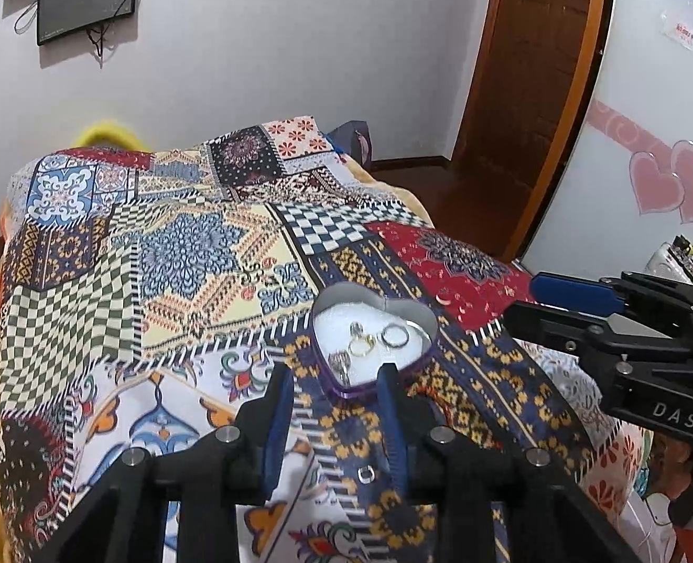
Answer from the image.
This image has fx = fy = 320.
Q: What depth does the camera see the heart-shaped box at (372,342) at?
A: 241 mm
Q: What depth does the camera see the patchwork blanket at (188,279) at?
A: 286 mm
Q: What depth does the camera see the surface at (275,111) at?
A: 1326 mm
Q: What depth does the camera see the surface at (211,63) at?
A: 1006 mm
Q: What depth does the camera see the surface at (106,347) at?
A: 209 mm
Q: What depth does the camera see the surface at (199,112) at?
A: 1128 mm
